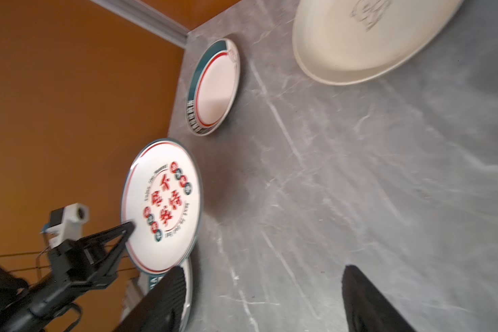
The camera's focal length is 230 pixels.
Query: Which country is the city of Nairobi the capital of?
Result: Nairobi is the capital of Kenya.
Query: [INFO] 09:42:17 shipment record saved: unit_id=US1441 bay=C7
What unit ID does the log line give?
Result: US1441
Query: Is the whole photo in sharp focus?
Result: No, the photo looks somewhat soft, and the dark fingers at the bottom edge are blurry.
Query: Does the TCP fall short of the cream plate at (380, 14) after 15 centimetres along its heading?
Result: yep
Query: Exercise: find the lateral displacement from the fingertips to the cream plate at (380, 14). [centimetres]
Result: right: 14.3 centimetres
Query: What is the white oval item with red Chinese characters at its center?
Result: It is a plate with a thin red rim, held up by a gripper.
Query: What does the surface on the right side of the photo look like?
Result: Grey with pale, marble-like veins
